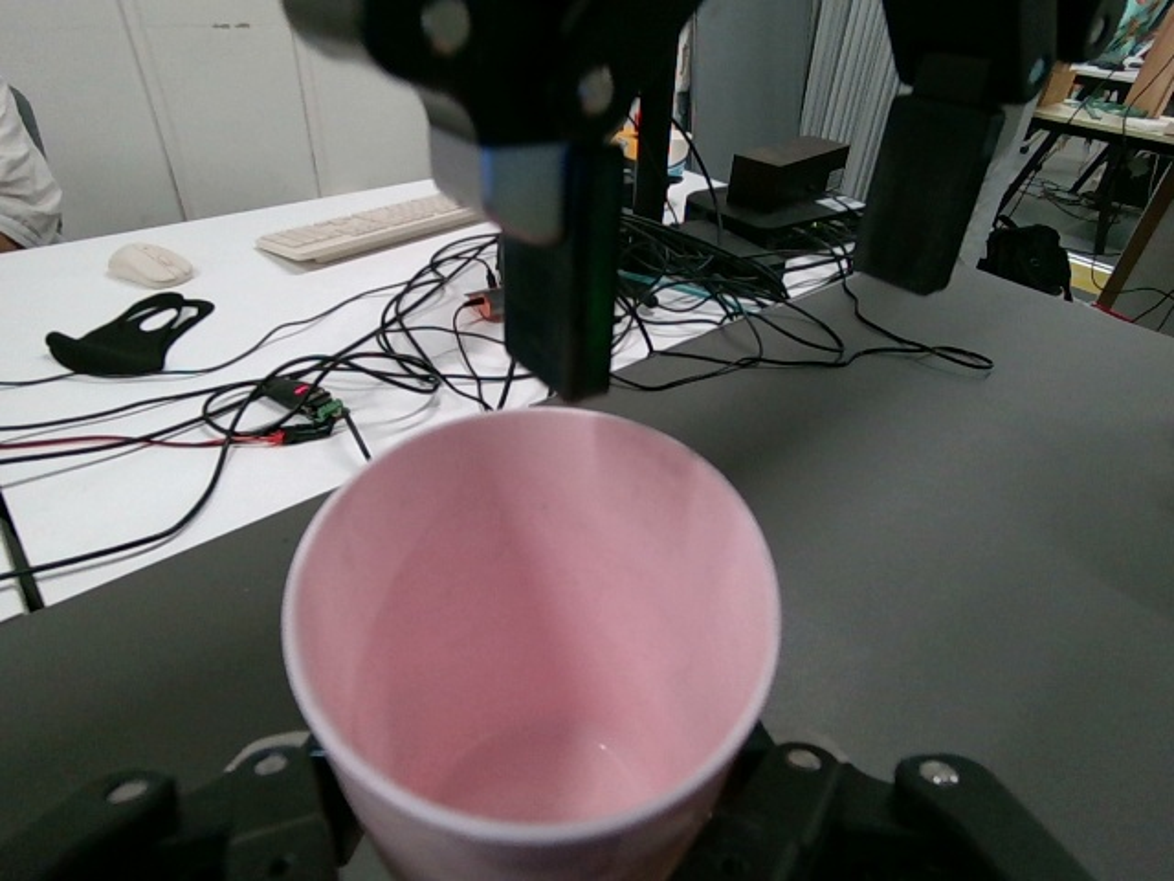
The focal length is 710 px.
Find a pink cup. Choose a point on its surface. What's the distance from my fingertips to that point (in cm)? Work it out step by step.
Where the fingertips would meet: at (548, 717), depth ≈ 16.4 cm
Pink cup: at (532, 619), depth ≈ 16.1 cm
Ahead = object depth − fingertip depth = 16.1 − 16.4 = -0.3 cm
Right of the fingertips ≈ -0.3 cm
Down from the fingertips ≈ -2.3 cm
Straight-line distance = √(ahead² + right² + down²) = √((-0.3)² + (-0.3)² + (-2.3)²) = 2.3 cm
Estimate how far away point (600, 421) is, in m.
0.13
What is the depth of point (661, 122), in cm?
87.0
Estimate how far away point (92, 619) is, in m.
0.46
